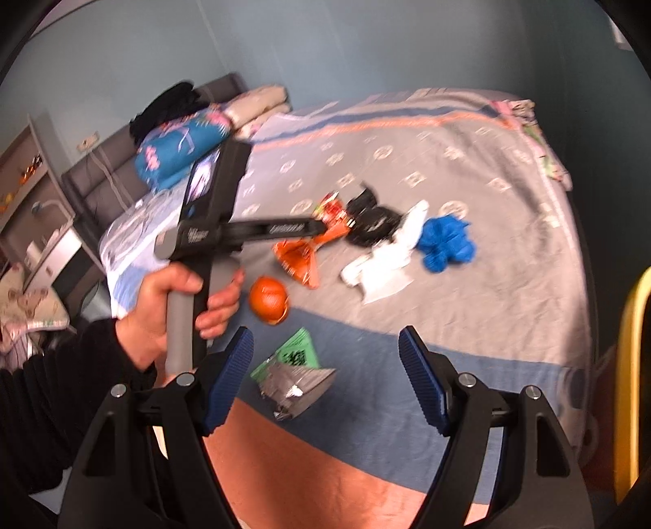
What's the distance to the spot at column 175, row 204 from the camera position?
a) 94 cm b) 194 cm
a) 94 cm
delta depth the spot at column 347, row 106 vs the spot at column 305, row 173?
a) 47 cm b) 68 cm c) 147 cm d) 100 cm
b) 68 cm
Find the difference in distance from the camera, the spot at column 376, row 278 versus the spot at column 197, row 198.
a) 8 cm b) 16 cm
a) 8 cm
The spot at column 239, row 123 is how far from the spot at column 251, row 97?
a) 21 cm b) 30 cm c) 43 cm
b) 30 cm
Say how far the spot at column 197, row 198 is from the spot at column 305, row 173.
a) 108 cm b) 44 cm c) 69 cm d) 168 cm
b) 44 cm
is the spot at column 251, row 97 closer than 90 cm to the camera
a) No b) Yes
a) No
